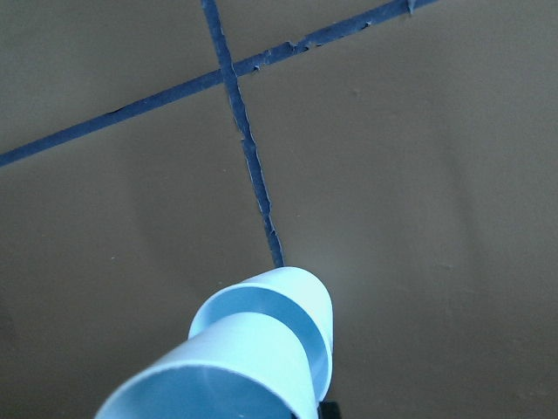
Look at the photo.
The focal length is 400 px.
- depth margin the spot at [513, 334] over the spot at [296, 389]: 0.119 m
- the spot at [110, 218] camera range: 0.323 m
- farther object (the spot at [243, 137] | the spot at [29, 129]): the spot at [29, 129]
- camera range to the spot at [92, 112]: 0.317 m
